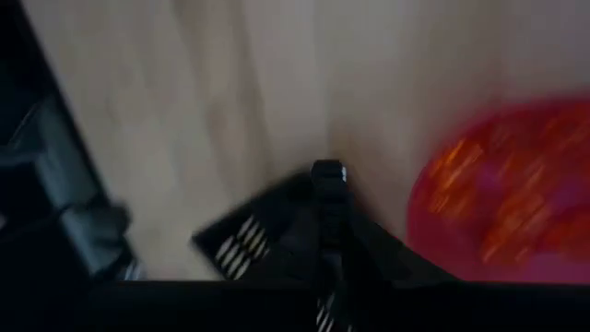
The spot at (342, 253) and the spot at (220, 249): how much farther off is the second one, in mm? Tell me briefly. Just about 109 mm.
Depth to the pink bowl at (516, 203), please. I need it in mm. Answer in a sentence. I'd say 158 mm.
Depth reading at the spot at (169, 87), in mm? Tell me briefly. 222 mm from the camera.
